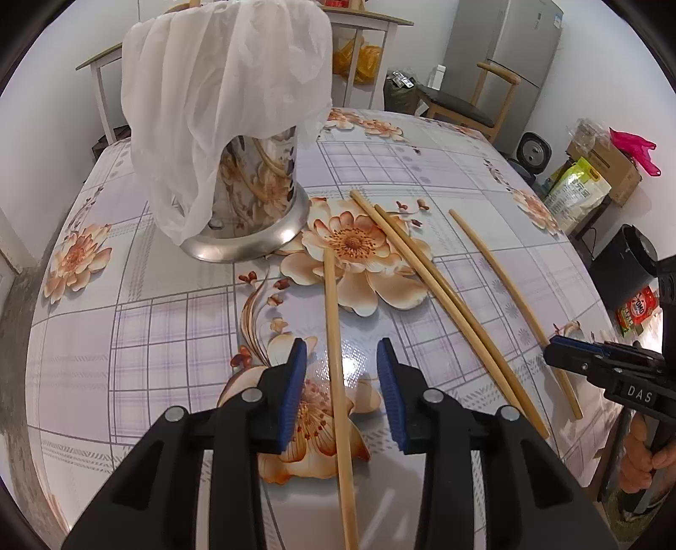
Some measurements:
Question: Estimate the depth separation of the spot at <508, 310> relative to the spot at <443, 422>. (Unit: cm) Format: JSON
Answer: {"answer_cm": 11.9}

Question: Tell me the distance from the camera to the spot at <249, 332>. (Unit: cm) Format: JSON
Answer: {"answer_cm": 14.6}

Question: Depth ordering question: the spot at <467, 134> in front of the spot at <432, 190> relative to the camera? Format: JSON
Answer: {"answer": false}

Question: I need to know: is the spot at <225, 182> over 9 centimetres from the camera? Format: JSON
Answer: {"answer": true}

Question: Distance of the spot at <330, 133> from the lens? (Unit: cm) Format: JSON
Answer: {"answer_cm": 30.6}

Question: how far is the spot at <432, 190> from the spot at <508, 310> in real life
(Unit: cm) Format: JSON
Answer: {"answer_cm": 15.2}

